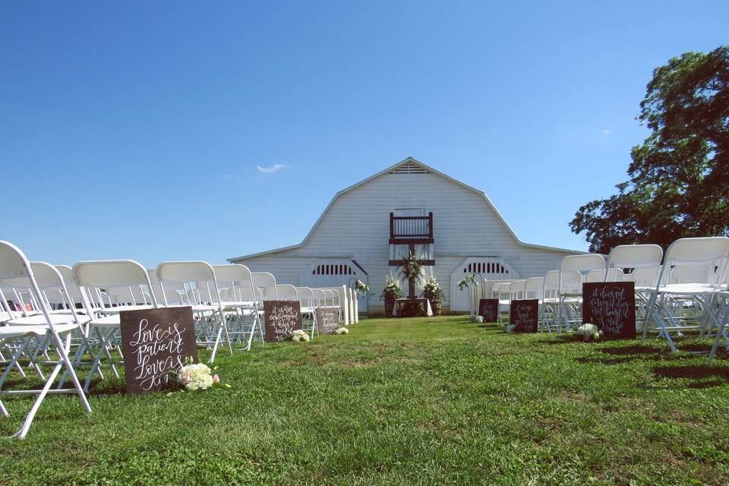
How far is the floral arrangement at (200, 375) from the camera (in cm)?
333.6
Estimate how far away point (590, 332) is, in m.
5.19
